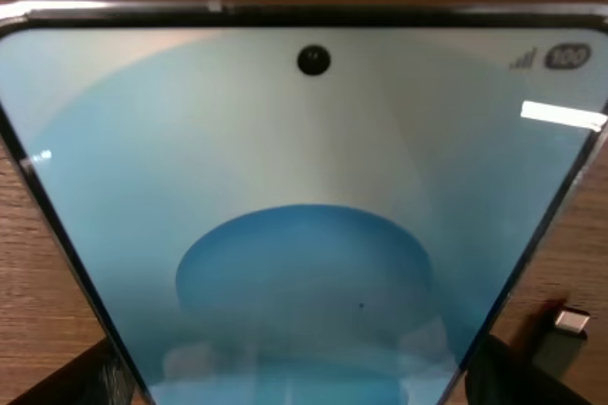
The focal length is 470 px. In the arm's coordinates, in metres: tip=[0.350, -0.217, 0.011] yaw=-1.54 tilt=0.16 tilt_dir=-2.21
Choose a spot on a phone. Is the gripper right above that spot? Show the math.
Phone: at (301, 149)
Where the gripper would land: (299, 358)
Gap right in the image: about 0.000 m
Gap up in the image: about 0.052 m
Image right, in the arm's axes = (cos(yaw), sin(yaw)) = (cos(-1.54), sin(-1.54)) = (0.031, -1.000)
Image up, in the arm's axes = (-sin(yaw), cos(yaw)) = (1.000, 0.031)
Move = gap right * image right + gap up * image up = 0.000 * (0.031, -1.000) + 0.052 * (1.000, 0.031) = (0.052, 0.002) m
Goal = tip + move = (0.350, -0.217) + (0.052, 0.002) = (0.402, -0.215) m
Length of the move = sqrt(0.052^2 + 0.002^2) = 0.052 m
Lined up (within 0.02 m)? 0.052 >= 0.02, so no
